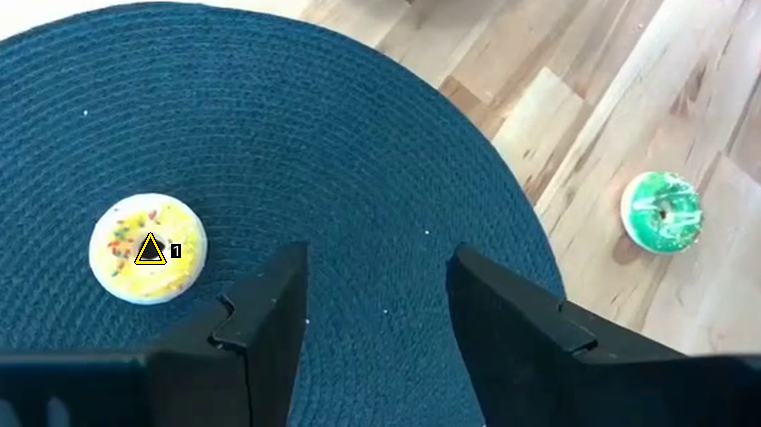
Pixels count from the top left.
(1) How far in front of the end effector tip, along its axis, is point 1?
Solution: ~3.3 inches
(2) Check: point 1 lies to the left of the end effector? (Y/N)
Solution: Y
